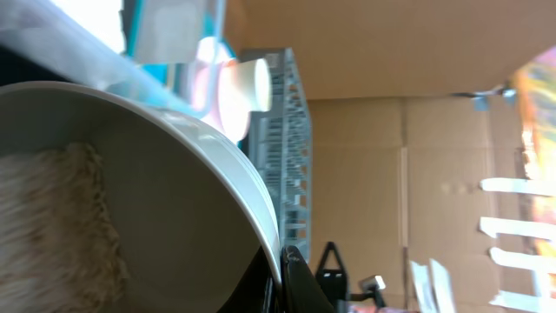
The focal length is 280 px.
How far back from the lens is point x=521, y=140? Point x=521, y=140 sits about 101.8 centimeters away.
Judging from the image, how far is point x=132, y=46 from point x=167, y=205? The distance is about 19.6 centimeters.
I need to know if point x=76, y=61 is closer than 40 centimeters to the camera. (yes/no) Yes.
